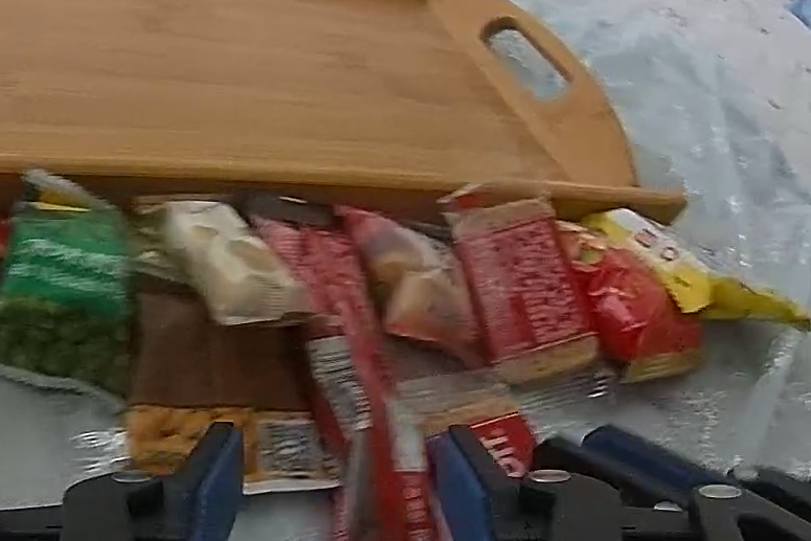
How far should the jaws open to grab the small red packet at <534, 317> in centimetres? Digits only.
3.4
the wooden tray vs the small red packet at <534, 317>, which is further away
wooden tray
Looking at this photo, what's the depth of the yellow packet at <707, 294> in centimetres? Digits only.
25.8
